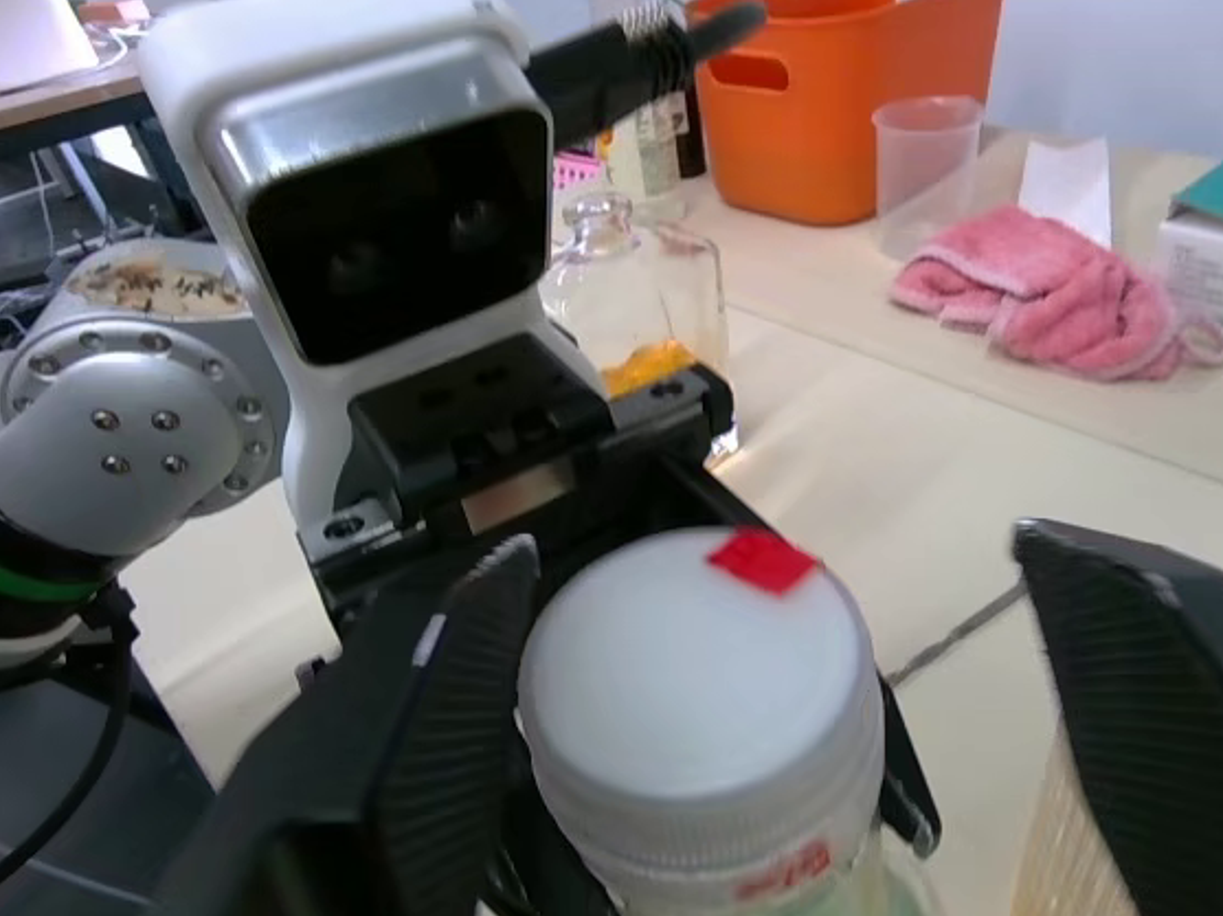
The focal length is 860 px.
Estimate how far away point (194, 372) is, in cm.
19.4
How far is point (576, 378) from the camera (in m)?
0.148
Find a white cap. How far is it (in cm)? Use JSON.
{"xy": [701, 706], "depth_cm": 8.6}
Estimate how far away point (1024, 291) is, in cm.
48.1
